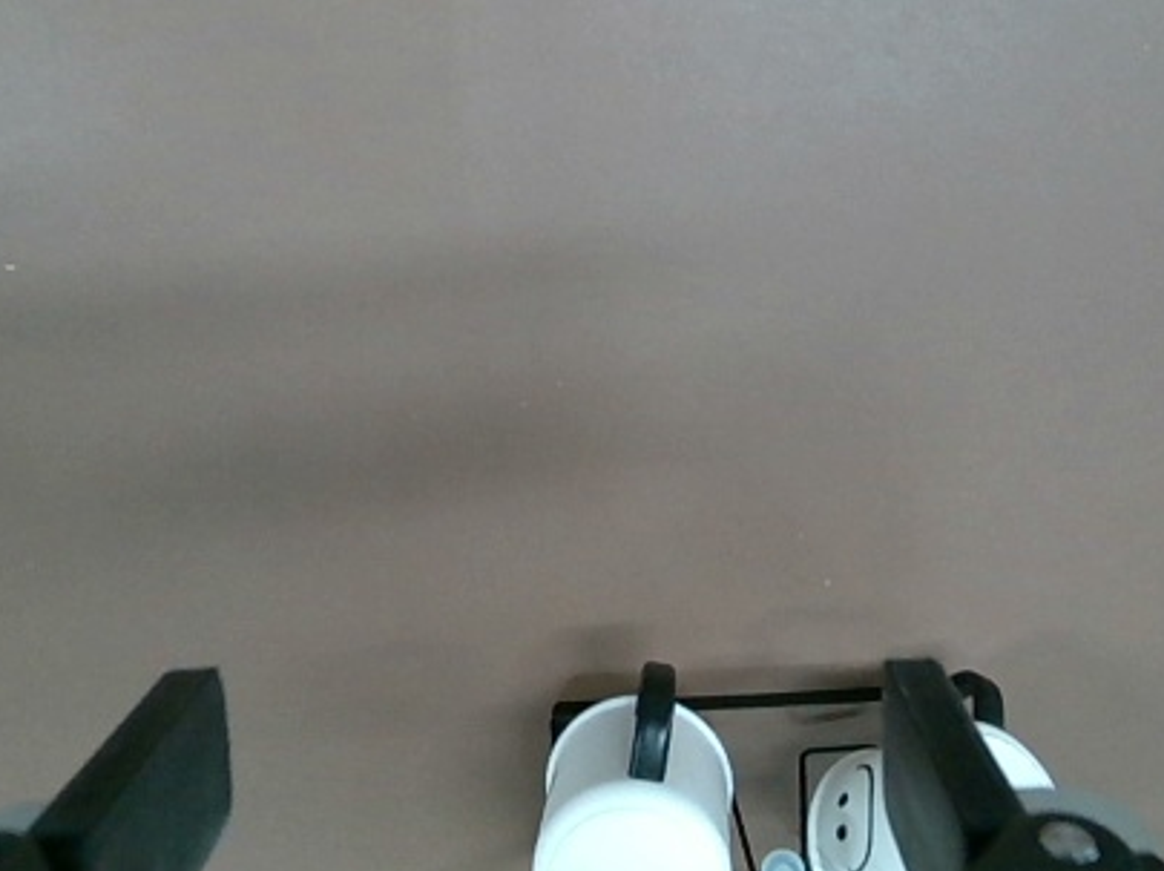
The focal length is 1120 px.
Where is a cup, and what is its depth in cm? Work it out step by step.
Pixel: (633, 849)
Endpoints: (544, 813), (728, 813)
Apparent span = 728 − 544 = 184 px
Actual span ≈ 8.1 cm
Distance from the camera = focal length × actual span / apparent span = 1120 × 8.1 / 184 = 49.3 cm
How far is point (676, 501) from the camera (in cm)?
61.1
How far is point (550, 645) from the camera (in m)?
0.625
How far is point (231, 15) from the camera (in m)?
0.580
